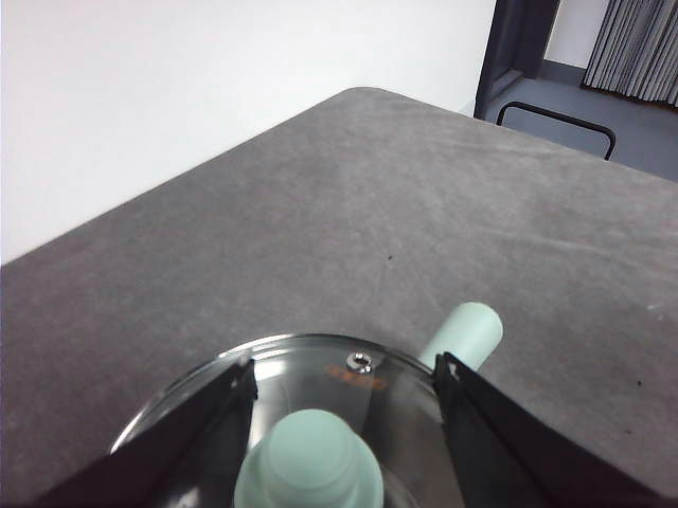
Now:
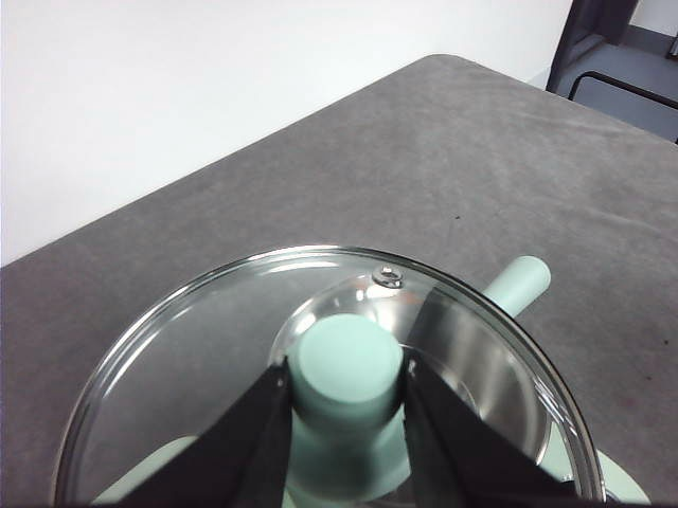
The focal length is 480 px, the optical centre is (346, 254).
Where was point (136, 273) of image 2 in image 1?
out of view
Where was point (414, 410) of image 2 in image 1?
on the gripper
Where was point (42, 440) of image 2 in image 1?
out of view
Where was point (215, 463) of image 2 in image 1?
on the gripper
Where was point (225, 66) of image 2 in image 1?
[99, 102]
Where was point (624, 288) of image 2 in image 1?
[583, 323]
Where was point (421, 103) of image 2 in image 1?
[342, 136]
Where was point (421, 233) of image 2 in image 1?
[349, 279]
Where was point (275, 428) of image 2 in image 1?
on the gripper
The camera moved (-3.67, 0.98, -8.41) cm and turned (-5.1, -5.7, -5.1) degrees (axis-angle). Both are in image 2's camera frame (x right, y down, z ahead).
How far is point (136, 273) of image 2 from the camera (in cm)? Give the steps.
Match in image 1: out of view, so can't triangulate
Depth by eye ~ 49.0 cm
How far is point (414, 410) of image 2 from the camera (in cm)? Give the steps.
Match in image 1: it moves with the camera, so can't triangulate
Depth by eye ~ 9.4 cm
